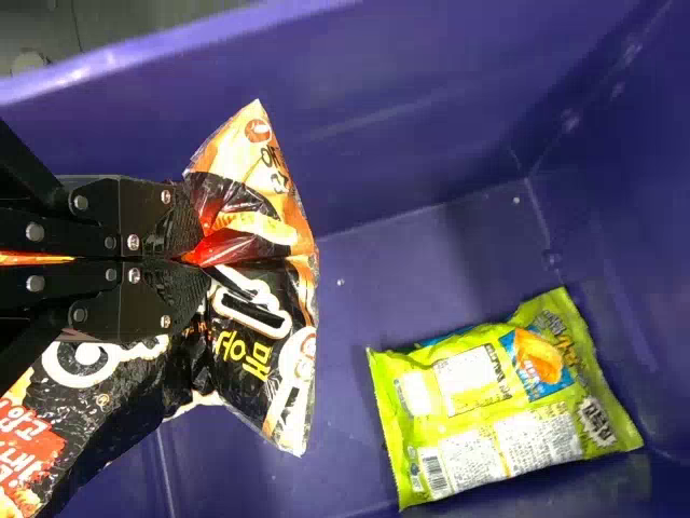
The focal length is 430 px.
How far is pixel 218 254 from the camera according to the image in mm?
165

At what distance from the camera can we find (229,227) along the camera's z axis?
0.541ft
